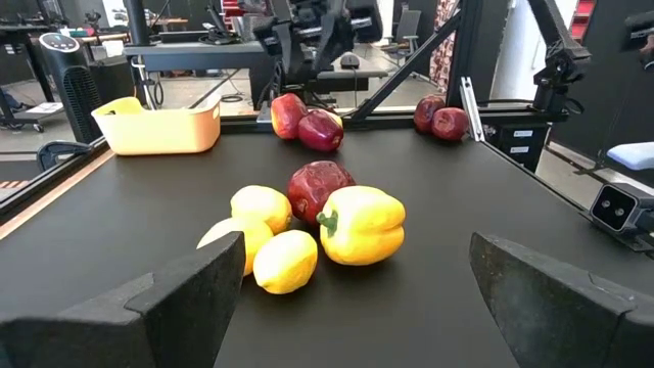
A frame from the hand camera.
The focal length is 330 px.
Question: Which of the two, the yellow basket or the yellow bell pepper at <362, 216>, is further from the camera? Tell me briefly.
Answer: Farther: the yellow basket

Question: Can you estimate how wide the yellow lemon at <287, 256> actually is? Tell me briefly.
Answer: Around 6 centimeters, I'd say.

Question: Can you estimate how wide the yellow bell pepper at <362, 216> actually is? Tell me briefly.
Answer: Looks like 8 centimeters.

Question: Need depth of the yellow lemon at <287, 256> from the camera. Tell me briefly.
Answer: About 29 centimeters.

